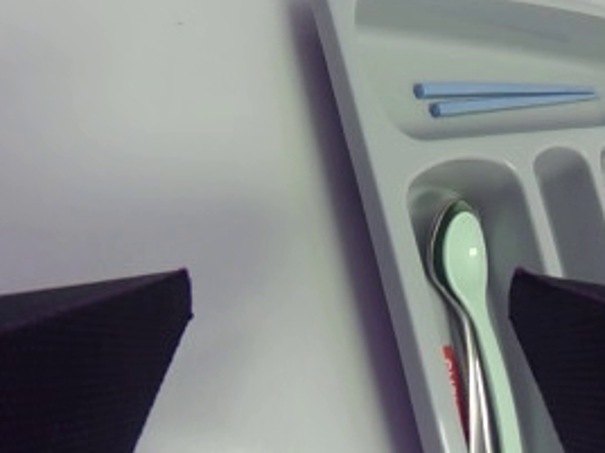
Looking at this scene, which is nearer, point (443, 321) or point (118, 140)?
point (118, 140)

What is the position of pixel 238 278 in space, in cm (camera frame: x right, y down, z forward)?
(-2.3, 1.9, 18.0)

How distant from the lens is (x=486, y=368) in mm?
204

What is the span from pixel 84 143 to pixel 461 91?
0.594 ft

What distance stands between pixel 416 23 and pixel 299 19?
0.06 meters

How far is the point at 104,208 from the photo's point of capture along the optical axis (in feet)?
0.54

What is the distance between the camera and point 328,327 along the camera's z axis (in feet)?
0.62

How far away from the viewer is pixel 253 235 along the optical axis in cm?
18.7

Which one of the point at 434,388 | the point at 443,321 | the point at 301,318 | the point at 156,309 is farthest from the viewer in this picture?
the point at 443,321

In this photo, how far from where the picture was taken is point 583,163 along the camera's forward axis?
218 mm

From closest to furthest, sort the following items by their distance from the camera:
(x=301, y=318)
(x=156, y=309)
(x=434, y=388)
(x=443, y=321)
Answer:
(x=156, y=309) → (x=434, y=388) → (x=301, y=318) → (x=443, y=321)

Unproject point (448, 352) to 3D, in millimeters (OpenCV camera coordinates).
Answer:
(60, 55, 207)

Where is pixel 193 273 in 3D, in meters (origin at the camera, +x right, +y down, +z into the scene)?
(-0.038, 0.017, 0.174)

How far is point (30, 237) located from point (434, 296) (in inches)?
6.19

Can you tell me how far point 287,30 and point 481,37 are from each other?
0.12m

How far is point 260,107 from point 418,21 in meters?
0.10

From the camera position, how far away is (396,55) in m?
0.24

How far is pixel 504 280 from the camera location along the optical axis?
0.21 meters

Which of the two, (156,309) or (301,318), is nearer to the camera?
(156,309)

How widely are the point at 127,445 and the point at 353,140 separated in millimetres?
134

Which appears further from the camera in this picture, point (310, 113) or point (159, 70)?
point (310, 113)

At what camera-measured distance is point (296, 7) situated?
0.726ft

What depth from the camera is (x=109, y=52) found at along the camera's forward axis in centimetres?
17.7
